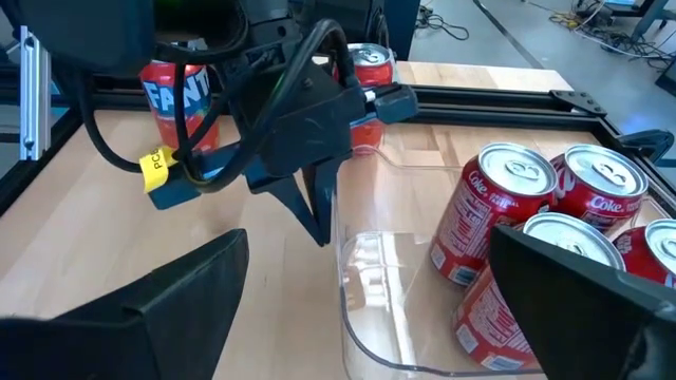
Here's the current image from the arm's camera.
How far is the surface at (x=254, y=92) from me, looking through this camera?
~18.9 cm
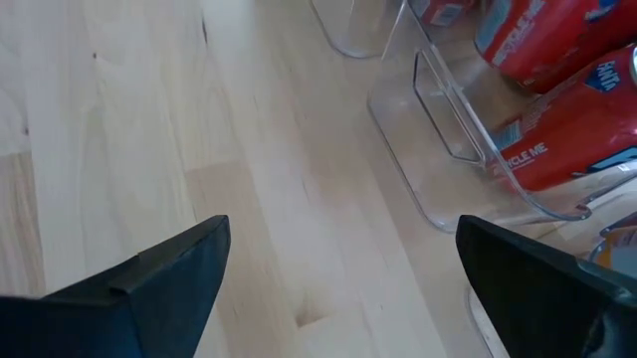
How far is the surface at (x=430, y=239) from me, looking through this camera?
~26.3 cm
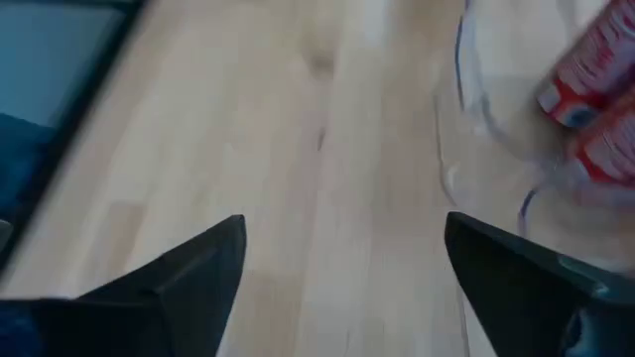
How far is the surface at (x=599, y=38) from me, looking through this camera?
~22.4 cm
